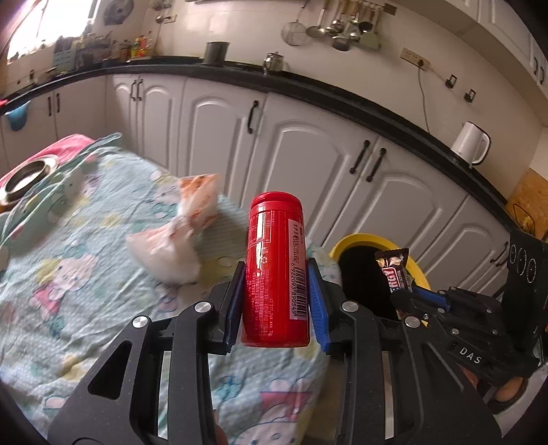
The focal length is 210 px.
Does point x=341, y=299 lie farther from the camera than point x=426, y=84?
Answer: nope
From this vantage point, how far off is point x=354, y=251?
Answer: ~44.8 cm
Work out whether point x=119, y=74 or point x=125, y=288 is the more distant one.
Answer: point x=119, y=74
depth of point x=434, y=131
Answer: ~84.1 cm
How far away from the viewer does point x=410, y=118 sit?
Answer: ~88.1 cm
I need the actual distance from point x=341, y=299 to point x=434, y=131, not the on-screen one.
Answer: ~125.3 cm
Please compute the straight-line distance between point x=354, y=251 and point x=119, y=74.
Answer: ~151.1 cm
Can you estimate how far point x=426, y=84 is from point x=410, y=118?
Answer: ~24.0 cm
